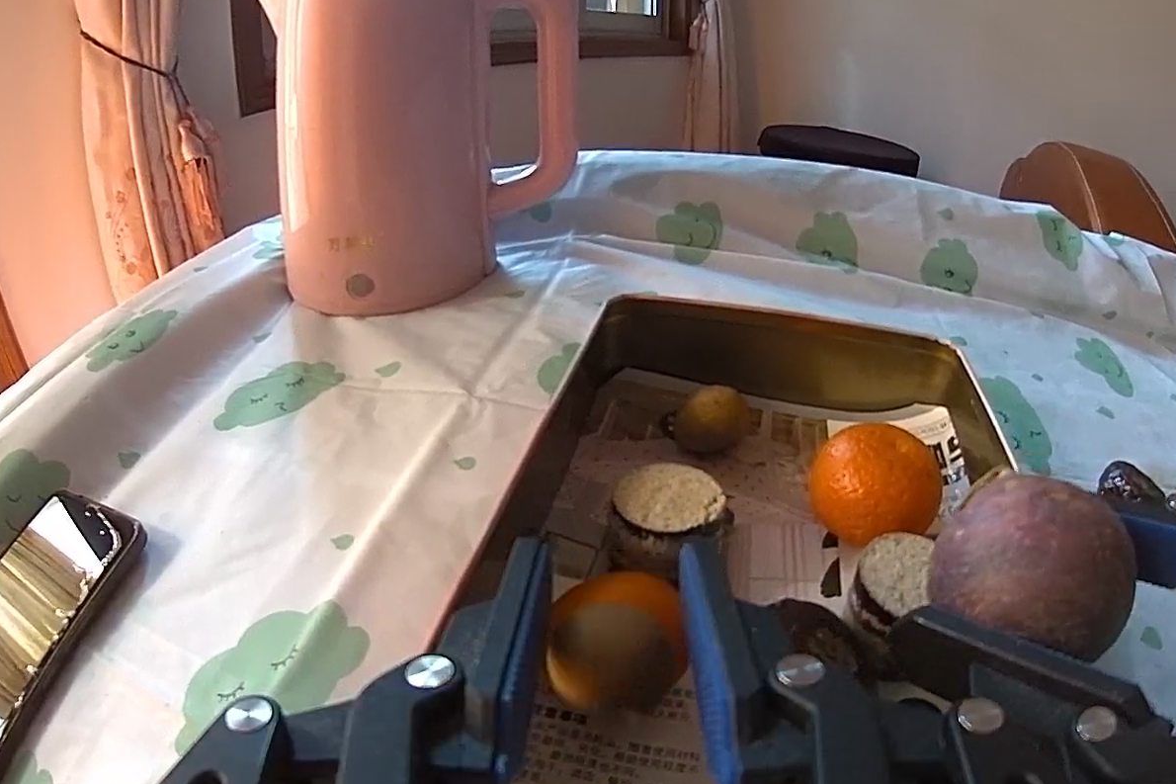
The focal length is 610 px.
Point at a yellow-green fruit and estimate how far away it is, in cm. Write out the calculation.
Location: (713, 419)
Opposite edges: (682, 451), (739, 393)
Span in pixels = √((739 - 682)² + (451 - 393)²) = 81 px
True span ≈ 3.0 cm
Distance = focal length · true span / span in pixels = 610 · 3.0 / 81 = 22.6 cm
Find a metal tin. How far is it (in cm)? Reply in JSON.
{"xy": [760, 332], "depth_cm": 24.4}
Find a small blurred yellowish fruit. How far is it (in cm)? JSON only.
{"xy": [609, 655], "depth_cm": 13.2}
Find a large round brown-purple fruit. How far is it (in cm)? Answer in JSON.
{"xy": [1034, 565], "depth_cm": 9.1}
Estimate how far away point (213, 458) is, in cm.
22.3
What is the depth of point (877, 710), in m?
0.068
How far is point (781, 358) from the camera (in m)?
0.249
